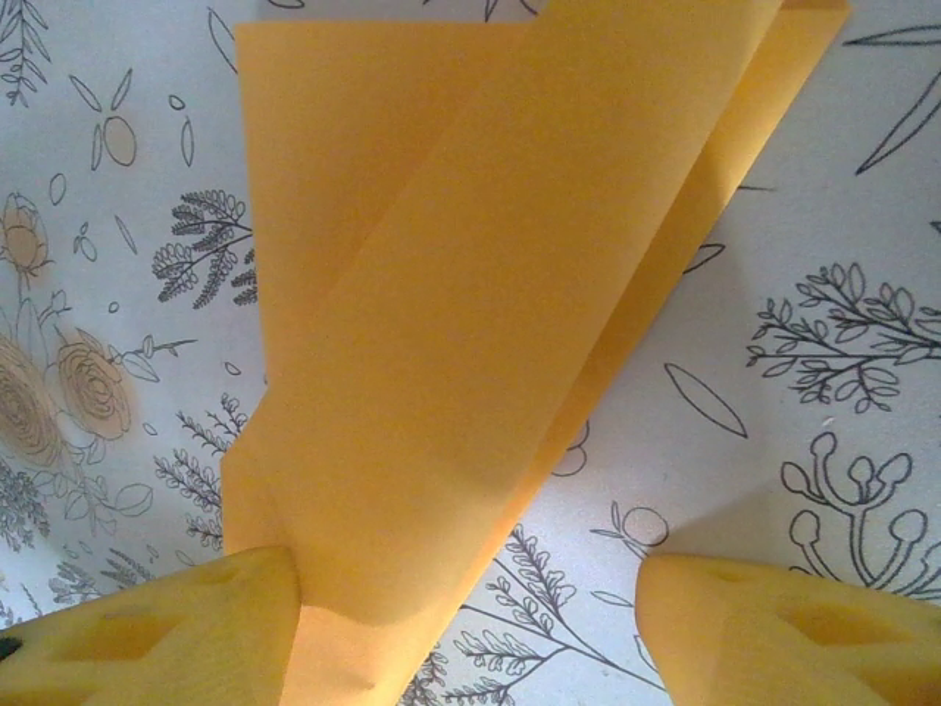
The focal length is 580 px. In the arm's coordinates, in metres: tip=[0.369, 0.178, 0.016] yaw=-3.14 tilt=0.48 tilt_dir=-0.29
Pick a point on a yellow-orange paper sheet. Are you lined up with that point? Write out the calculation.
Yellow-orange paper sheet: at (485, 199)
Spot straight below the gripper: (484, 567)
Gap right in the image: about 0.002 m
Gap up in the image: about 0.059 m
Image right, in the arm's axes = (cos(yaw), sin(yaw)) = (cos(-3.14), sin(-3.14)) = (-1.000, -0.002)
Image up, in the arm's axes = (-sin(yaw), cos(yaw)) = (0.002, -1.000)
Move = gap right * image right + gap up * image up = 0.002 * (-1.000, -0.002) + 0.059 * (0.002, -1.000) = (-0.002, -0.059) m
New position = tip + move = (0.369, 0.178) + (-0.002, -0.059) = (0.367, 0.119) m
Distance to move = sqrt((-0.002)^2 + (-0.059)^2) = 0.059 m
Lined up (within 0.02 m)? 0.059 >= 0.02, so no
